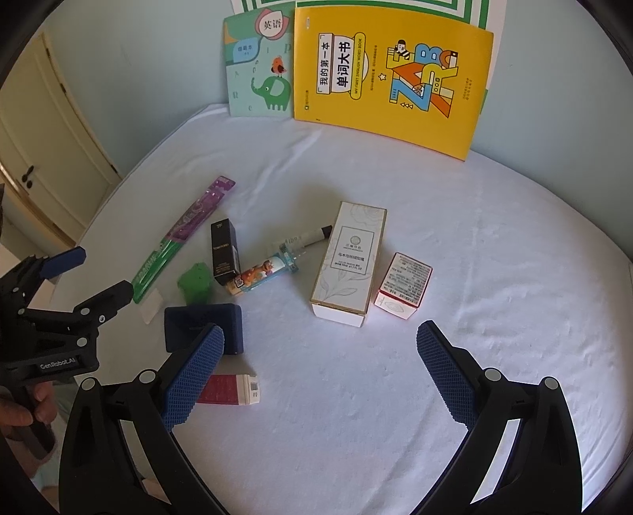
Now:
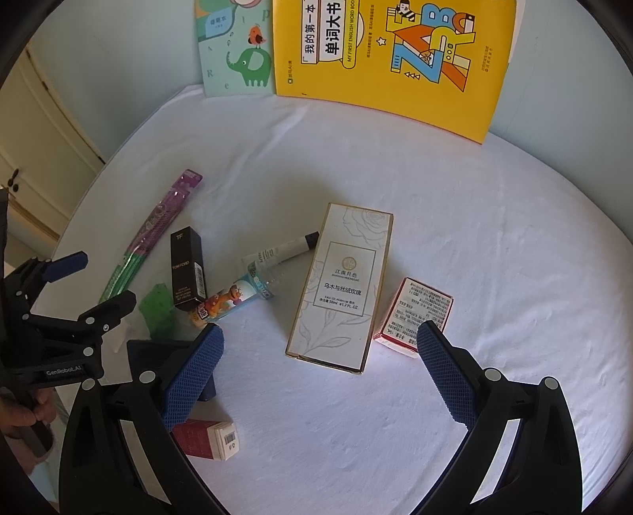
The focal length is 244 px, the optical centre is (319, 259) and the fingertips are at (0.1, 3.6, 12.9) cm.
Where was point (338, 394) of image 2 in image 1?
[345, 347]
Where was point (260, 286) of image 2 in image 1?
[288, 260]
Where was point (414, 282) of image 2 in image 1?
[402, 255]
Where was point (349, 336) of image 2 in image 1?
[356, 288]
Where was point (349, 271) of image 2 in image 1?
[355, 245]
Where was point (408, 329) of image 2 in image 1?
[399, 287]
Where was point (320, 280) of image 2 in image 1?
[335, 250]
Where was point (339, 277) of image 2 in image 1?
[348, 249]
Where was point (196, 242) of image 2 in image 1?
[233, 231]
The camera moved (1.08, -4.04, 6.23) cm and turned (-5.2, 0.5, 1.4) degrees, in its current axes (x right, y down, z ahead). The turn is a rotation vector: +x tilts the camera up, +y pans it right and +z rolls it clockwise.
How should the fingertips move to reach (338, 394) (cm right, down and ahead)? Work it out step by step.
Same point in image 1: (345, 347)
Lens distortion: too large to triangulate
Depth by eye ≈ 16.6 cm
Right of the camera ≈ 1.4 cm
Down from the camera ≈ 10.3 cm
Offset = (right, down, depth) - fingertips = (1.4, 10.3, 16.6) - (0.1, 3.6, 12.9) = (1.3, 6.7, 3.7) cm
Is that point where the fingertips would close? no
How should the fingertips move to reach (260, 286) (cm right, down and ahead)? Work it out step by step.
Same point in image 1: (288, 260)
Lens distortion: small
Corrected for the turn = (288, 260) rotated by (5.2, -0.5, -1.4) degrees = (285, 239)
Disparity in y = 239 - 286 = -47 px
Pixels from centre = 239 - 259 = -20 px
Depth = (focal length · move down - pixels from centre · move ahead) / disparity = (244 · (-4.04) - (-20) · 6.23) / (-47) = (-985.76 - (-124.6)) / (-47) = -861.16 / (-47) = 18.3 cm
Right of the camera ≈ -4.6 cm
Down from the camera ≈ 2.1 cm
Offset = (right, down, depth) - fingertips = (-4.6, 2.1, 18.3) - (0.1, 3.6, 12.9) = (-4.7, -1.5, 5.4) cm
Is that point where the fingertips would close? no
